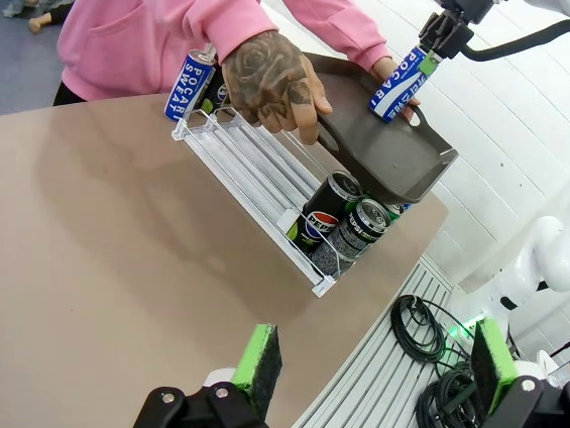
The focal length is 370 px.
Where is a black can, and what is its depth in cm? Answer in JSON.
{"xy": [339, 192], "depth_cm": 49.9}
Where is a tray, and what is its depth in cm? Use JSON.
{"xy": [397, 158], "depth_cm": 56.0}
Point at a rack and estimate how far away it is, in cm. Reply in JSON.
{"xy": [272, 184], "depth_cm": 65.7}
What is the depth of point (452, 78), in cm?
174.4
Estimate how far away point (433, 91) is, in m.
1.823
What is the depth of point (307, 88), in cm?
39.1
